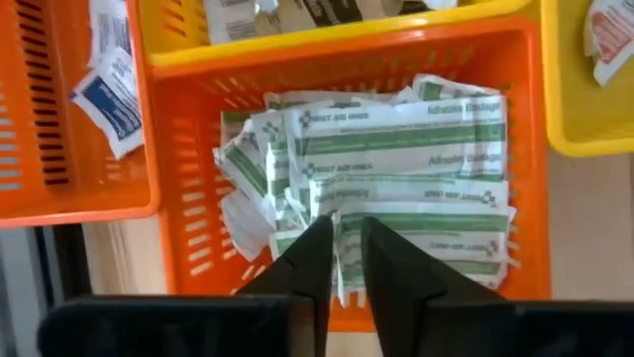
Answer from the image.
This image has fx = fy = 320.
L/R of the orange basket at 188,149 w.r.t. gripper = left
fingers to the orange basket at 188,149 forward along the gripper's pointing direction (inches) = 2.0
